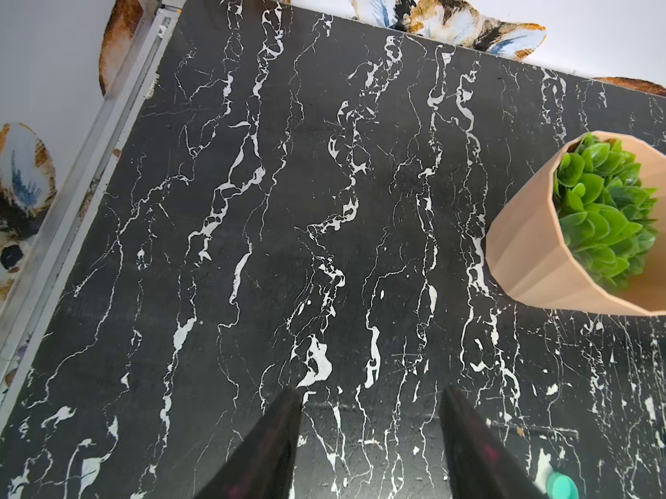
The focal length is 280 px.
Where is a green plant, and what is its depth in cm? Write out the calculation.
Position in the image: (602, 198)
Endpoints: (570, 152), (643, 269)
Apparent size = sqrt((643 - 570)^2 + (269 - 152)^2) = 138 px
Real size ≈ 10.2 cm
Depth = focal length * real size / apparent size = 280 * 10.2 / 138 = 20.7 cm
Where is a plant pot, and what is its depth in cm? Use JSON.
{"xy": [536, 271], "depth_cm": 22.1}
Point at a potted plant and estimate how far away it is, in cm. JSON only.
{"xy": [633, 265], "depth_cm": 21.3}
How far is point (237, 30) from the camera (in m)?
0.34
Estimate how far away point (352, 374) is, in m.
0.26
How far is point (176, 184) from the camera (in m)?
0.28
